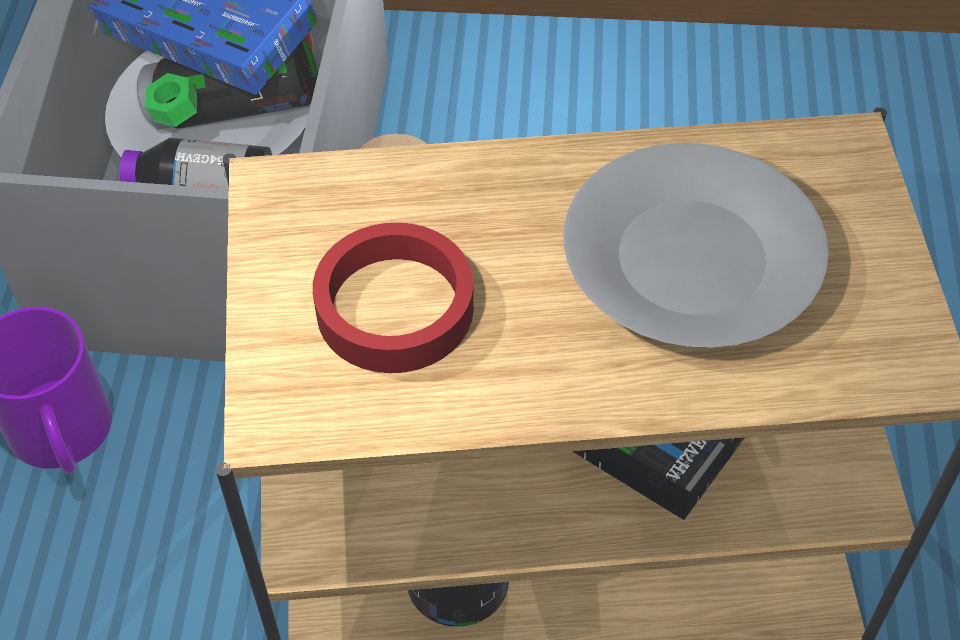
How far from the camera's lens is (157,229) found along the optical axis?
3.697 ft

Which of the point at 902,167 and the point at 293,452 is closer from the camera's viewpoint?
the point at 293,452

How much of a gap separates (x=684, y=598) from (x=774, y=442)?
0.571 feet

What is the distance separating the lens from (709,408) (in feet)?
2.750

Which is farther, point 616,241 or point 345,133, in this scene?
point 345,133

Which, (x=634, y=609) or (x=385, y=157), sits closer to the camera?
(x=385, y=157)

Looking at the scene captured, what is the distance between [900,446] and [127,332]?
0.662m

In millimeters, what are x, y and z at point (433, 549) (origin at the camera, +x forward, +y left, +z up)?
(966, 31, -153)

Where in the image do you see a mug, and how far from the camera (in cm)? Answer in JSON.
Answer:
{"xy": [59, 408], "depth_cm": 114.7}

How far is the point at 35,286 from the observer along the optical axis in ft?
3.955

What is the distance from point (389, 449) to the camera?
0.824 m

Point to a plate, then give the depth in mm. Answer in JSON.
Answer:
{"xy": [695, 245], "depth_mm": 905}

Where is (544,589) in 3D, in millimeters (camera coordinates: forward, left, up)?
(1125, -50, -209)

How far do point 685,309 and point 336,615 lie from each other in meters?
0.407

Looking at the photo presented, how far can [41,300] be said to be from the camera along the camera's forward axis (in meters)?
1.221

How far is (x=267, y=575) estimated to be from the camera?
0.956 m

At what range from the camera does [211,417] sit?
1.234 metres

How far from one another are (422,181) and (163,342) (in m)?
0.405

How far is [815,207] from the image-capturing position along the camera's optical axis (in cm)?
92.8
